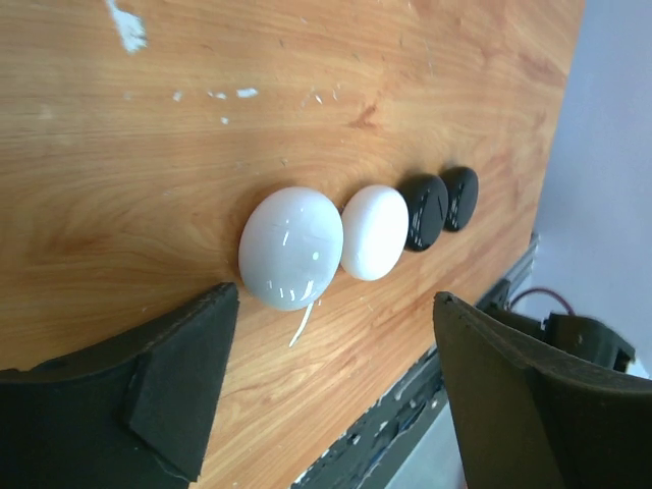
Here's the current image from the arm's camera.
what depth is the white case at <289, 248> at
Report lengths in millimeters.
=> 143
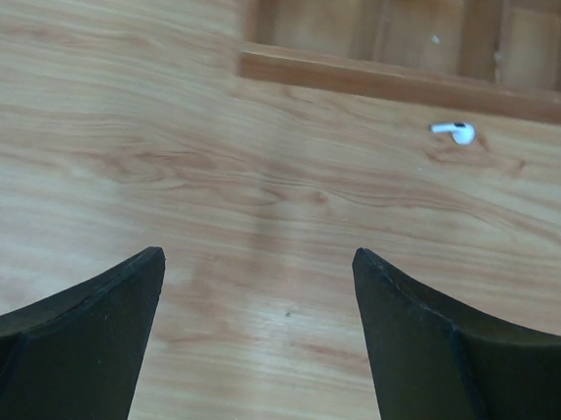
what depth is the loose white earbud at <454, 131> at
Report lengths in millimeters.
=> 296
